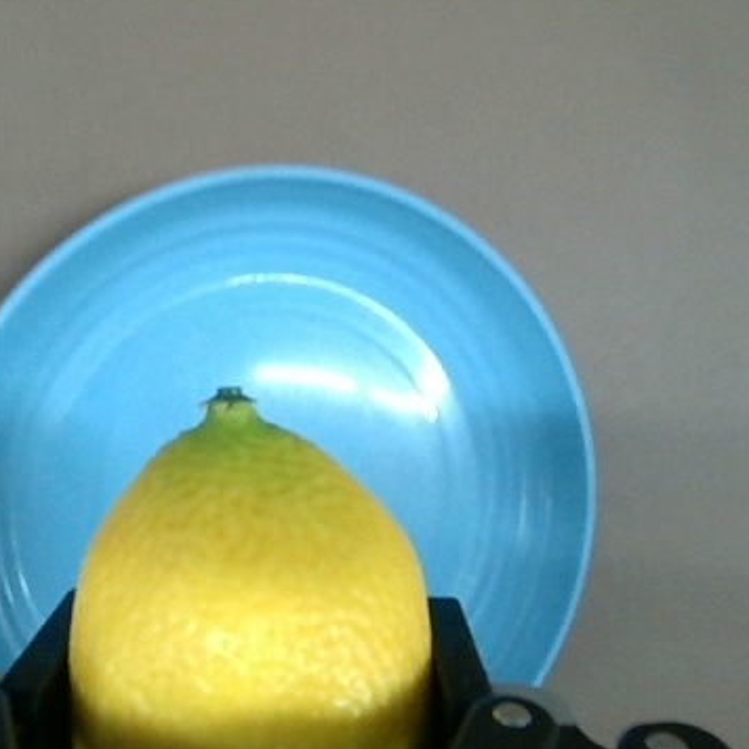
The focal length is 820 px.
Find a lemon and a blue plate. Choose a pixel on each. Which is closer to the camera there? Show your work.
Lemon: at (249, 638), depth ~ 11.4 cm
Blue plate: at (379, 333), depth ~ 26.0 cm
Depths: 11.4 < 26.0
Answer: lemon
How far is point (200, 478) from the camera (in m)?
0.129
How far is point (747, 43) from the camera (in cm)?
31.5
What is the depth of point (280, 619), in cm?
11.5
